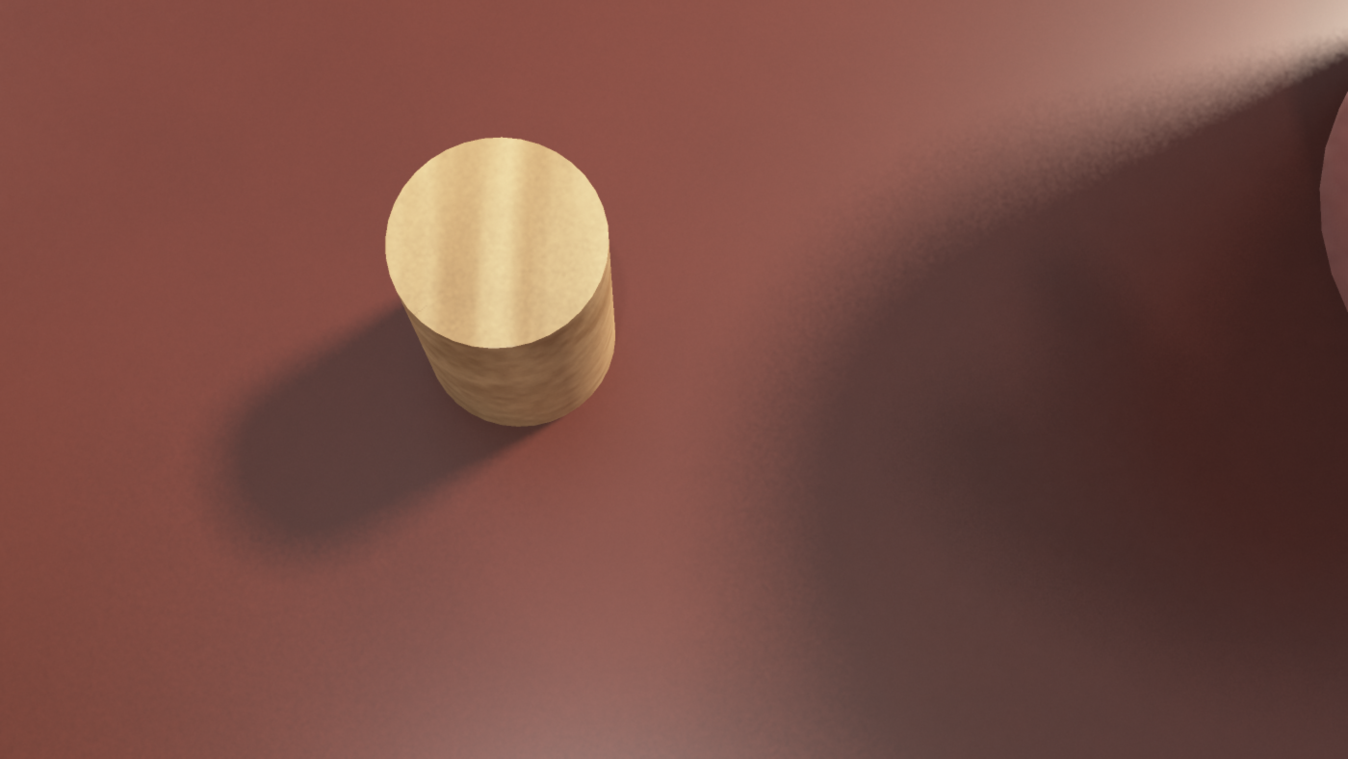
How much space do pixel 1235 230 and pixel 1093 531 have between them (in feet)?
0.165

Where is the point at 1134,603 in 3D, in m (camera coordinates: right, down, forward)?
(0.063, 0.031, 0.230)

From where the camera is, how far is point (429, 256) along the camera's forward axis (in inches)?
7.89

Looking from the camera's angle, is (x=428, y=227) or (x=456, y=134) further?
(x=456, y=134)

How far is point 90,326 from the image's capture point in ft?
0.783

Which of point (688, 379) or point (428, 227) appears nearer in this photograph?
point (428, 227)

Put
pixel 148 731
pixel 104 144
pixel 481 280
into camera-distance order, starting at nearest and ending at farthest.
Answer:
pixel 481 280, pixel 148 731, pixel 104 144

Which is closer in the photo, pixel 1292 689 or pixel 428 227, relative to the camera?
pixel 428 227

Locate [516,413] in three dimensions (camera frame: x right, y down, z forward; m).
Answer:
(-0.021, 0.005, 0.228)

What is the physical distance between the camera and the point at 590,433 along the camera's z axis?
0.773 feet

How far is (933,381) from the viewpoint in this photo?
23.8 centimetres

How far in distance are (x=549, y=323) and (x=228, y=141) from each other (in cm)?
7.5

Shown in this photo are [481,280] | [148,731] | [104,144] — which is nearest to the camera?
[481,280]

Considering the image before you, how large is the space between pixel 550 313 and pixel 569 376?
2.2 centimetres

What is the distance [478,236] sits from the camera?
0.660ft

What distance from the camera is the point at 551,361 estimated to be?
0.209 metres

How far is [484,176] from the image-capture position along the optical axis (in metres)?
0.203

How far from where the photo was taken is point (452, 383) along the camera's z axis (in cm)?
22.4

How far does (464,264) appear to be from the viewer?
0.657 ft

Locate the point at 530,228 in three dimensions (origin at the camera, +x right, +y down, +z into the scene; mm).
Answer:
(-17, -18, 202)

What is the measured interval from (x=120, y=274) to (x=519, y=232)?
72 millimetres

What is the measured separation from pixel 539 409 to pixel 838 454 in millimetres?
42
